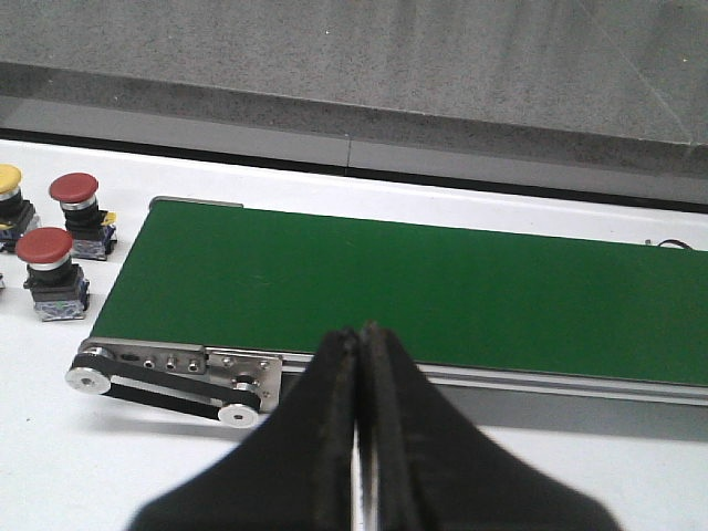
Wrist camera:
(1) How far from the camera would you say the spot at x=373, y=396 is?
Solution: About 95 mm
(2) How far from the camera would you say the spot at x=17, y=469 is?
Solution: About 357 mm
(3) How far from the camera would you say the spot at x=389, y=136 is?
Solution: About 606 mm
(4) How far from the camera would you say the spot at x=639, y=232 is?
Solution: About 623 mm
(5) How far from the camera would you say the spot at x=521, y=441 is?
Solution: About 414 mm
